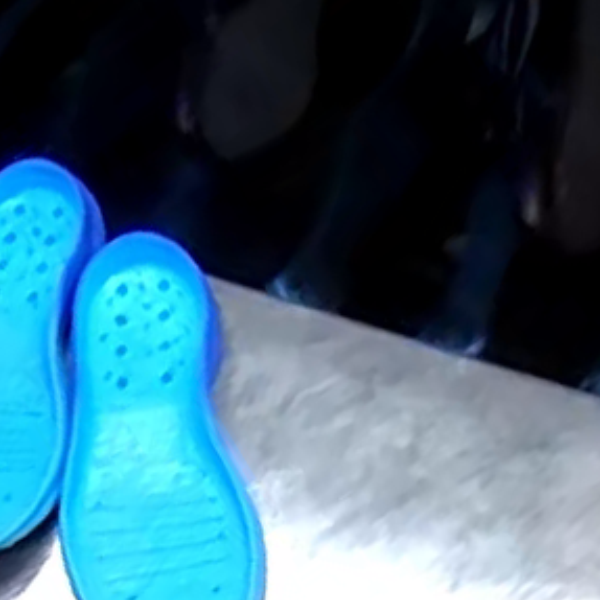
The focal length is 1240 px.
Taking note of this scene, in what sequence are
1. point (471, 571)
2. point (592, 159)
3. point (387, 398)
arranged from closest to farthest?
point (471, 571)
point (387, 398)
point (592, 159)

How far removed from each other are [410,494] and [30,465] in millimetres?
186

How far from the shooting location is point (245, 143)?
783 mm

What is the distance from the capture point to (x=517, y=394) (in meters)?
0.647

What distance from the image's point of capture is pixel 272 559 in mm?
586

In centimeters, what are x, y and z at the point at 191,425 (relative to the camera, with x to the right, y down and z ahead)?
(-5.4, 6.3, 61.7)

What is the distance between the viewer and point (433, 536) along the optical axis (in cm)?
59.1

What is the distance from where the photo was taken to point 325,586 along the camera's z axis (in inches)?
22.87

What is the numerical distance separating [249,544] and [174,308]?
0.474 feet

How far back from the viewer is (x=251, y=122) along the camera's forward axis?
0.777m

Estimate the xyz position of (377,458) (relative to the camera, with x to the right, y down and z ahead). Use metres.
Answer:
(0.038, 0.079, 0.617)

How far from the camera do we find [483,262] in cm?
73.3

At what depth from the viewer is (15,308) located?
662 millimetres

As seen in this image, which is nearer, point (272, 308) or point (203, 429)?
point (203, 429)

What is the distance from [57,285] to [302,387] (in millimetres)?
144

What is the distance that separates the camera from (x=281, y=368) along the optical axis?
2.151 feet

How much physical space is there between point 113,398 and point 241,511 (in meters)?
0.091

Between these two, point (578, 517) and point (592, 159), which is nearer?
point (578, 517)

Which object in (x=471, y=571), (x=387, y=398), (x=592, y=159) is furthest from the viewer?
(x=592, y=159)

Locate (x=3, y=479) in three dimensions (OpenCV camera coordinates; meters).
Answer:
(-0.144, 0.087, 0.591)

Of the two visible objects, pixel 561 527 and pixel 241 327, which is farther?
pixel 241 327

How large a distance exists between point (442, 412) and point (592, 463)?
3.04 inches

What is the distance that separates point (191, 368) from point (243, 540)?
10.4 centimetres
